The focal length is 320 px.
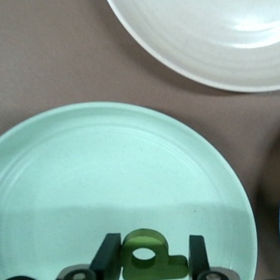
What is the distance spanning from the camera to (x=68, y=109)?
0.192 m

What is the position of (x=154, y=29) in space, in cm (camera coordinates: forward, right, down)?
(19.8, 0.9, -6.9)

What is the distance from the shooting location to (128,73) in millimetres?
217

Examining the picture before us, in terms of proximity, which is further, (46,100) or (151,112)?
(46,100)

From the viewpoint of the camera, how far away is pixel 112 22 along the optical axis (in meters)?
0.214

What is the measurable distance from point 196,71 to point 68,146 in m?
0.096

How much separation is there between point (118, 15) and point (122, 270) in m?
0.139

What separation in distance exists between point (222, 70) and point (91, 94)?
0.293ft

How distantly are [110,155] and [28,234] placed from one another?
0.081 metres

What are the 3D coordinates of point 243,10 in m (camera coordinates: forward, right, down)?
(0.201, 0.067, -0.085)

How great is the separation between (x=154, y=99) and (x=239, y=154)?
0.235ft

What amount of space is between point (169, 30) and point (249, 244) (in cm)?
14.9

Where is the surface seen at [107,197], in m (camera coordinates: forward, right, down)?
(0.222, -0.022, 0.040)

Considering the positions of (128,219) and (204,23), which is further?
(128,219)

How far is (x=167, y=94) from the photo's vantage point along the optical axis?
8.56 inches

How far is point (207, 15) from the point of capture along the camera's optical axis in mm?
203

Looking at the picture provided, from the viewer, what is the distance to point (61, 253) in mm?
230

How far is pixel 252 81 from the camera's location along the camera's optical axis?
0.642ft

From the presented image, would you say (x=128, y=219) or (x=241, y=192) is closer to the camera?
(x=241, y=192)

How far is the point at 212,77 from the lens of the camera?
195 millimetres

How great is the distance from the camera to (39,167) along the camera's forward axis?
0.715ft
